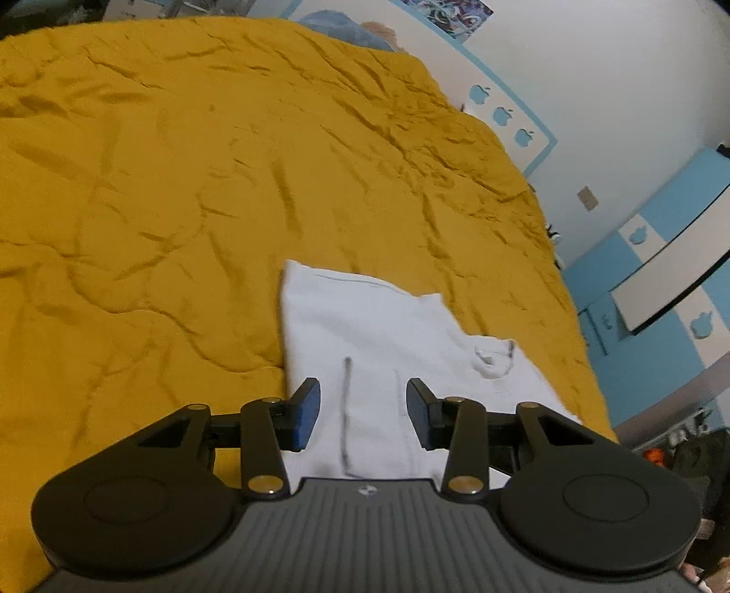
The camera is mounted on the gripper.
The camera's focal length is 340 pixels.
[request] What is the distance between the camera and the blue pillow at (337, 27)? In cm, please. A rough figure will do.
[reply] It's 100 cm away.
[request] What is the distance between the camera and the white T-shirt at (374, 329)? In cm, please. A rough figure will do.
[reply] It's 33 cm away.
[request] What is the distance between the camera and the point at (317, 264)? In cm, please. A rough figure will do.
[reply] It's 35 cm away.
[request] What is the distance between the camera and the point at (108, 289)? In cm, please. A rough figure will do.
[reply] It's 19 cm away.
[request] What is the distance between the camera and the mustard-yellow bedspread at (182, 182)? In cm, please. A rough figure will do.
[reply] It's 29 cm away.
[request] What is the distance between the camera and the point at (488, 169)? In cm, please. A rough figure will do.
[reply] It's 121 cm away.
